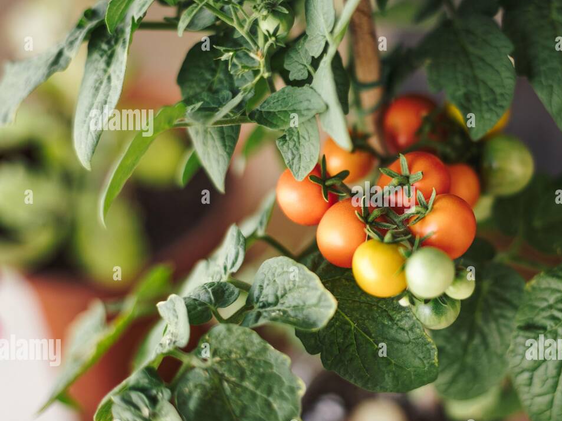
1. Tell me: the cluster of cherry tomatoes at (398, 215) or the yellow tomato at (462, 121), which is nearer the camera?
The cluster of cherry tomatoes
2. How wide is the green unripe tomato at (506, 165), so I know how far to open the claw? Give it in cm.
2.7 centimeters
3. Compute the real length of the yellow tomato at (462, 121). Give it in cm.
2.9 centimeters
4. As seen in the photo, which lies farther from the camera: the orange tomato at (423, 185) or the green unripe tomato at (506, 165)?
The green unripe tomato
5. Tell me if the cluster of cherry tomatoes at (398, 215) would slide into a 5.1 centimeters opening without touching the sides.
No
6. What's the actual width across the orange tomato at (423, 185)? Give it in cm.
2.5 centimeters
